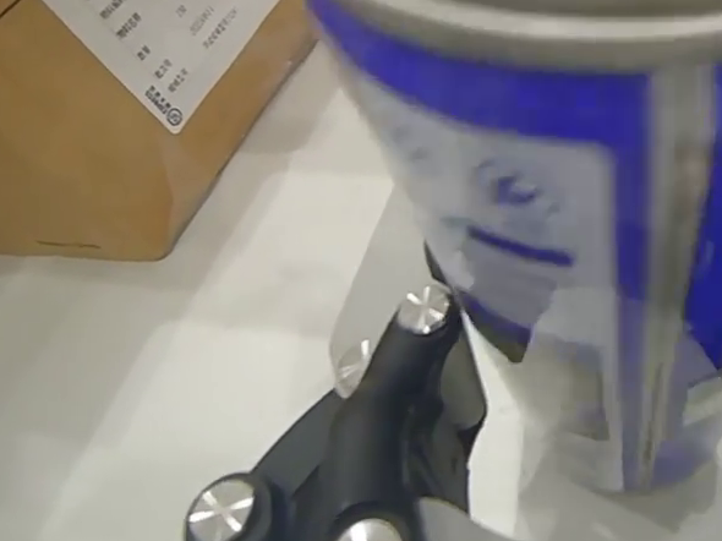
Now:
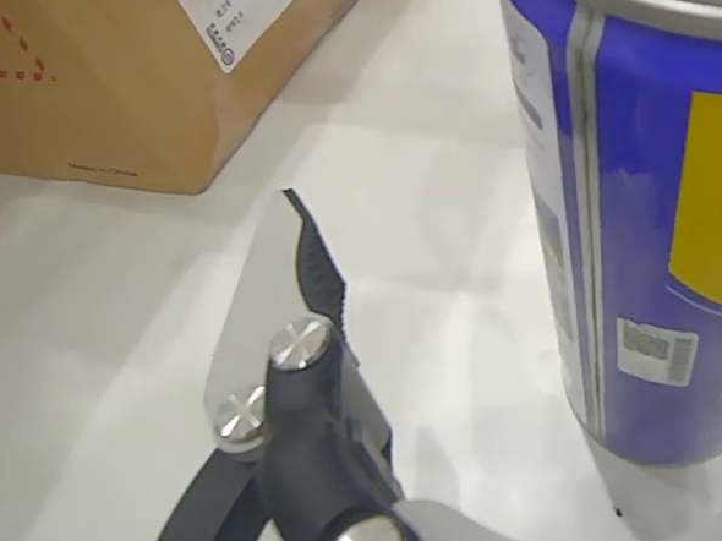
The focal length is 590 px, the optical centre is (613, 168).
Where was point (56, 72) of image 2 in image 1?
out of view
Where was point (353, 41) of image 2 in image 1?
[314, 80]
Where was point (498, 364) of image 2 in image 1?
hidden
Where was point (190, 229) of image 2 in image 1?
[152, 297]
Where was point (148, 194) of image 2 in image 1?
[115, 262]
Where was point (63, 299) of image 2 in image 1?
[35, 378]
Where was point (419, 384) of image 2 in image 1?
hidden
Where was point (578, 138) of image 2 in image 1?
moved
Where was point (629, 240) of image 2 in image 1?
moved
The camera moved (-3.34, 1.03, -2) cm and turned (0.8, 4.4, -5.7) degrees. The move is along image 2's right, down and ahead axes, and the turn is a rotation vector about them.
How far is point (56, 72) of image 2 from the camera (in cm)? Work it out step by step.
Match in image 1: out of view, so can't triangulate
Depth by eye ~ 19.5 cm
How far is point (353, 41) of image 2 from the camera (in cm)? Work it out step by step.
Match in image 1: (314, 80)
Lens distortion: small
With the camera's turn undone = (314, 80) rotated by (-0.8, -4.4, 5.7) degrees = (266, 52)
Shift in x = 266 - 353 = -87 px
Pixels from centre = 266 - 613 = -347 px
Depth = (focal length * move right - pixels from centre * move ahead) / shift = (590 * (-3.34) - (-347) * (-2)) / (-87) = (-1970.6 - 694) / (-87) = -2664.6 / (-87) = 30.6 cm
